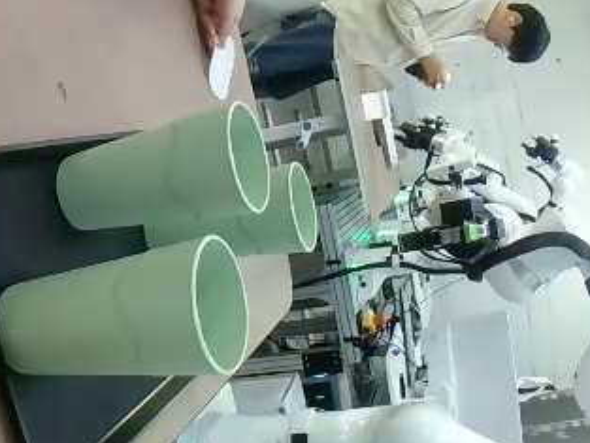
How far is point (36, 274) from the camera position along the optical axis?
0.488m

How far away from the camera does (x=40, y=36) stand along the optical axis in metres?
0.545

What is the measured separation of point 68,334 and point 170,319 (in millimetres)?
75

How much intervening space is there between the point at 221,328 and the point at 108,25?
1.281 feet

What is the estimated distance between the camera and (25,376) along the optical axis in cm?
44.8

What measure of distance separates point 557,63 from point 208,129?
4.523m

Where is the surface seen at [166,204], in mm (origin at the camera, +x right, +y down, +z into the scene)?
(-97, -13, 512)

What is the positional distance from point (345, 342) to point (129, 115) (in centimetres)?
159.7

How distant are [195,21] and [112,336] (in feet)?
2.181

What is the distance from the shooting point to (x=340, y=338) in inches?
85.66

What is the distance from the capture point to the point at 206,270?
0.445 meters

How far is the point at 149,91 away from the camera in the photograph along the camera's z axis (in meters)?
0.761

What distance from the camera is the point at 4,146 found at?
0.474 meters

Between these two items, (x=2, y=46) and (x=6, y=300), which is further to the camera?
(x=2, y=46)

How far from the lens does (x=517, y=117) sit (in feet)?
14.877

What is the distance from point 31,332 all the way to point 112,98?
1.053ft

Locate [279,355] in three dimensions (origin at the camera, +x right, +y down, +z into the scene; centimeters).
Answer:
(-4.5, 43.6, 220.9)

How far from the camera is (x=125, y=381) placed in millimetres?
590

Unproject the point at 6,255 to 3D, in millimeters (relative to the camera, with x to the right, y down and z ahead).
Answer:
(-203, 22, 453)
